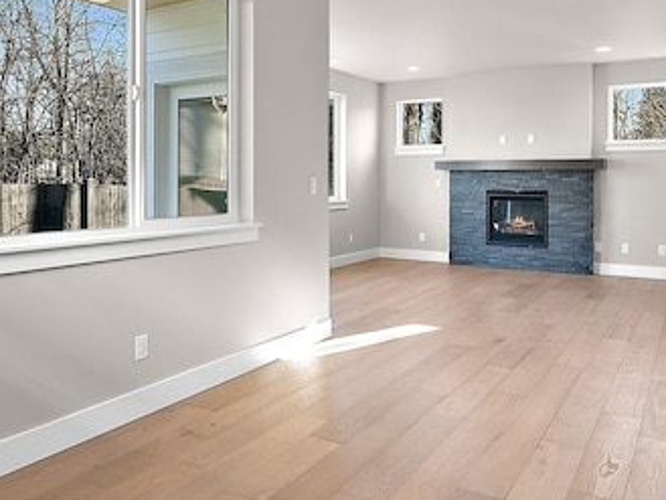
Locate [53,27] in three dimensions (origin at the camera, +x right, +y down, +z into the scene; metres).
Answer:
(-1.25, -1.00, 2.70)

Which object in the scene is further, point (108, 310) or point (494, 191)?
point (494, 191)

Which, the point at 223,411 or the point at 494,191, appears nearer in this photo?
the point at 223,411

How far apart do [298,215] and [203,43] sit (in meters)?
1.33

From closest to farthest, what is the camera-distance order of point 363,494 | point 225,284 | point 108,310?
point 363,494 → point 108,310 → point 225,284

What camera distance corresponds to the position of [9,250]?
2.46 m

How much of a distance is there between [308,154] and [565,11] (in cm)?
277

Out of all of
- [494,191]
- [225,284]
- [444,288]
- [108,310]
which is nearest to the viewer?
[108,310]

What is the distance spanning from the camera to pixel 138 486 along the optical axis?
96.2 inches

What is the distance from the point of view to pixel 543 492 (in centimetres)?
240

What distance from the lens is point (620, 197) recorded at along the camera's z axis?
7.78 metres

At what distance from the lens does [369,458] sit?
2694 millimetres

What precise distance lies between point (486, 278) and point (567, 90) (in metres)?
2.61

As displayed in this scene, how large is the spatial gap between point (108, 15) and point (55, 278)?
130 cm

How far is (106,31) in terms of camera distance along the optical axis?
2.94m

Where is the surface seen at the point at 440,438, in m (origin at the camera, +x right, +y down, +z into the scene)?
(0.49, 0.85, 2.90)

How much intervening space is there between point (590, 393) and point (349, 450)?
60.9 inches

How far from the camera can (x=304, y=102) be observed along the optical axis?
4.24 meters

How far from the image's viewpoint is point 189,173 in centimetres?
350

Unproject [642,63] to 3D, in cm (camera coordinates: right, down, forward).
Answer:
(378, -228, 748)

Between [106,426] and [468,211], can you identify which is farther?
[468,211]

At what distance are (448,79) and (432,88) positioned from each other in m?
0.36

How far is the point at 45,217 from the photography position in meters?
2.72
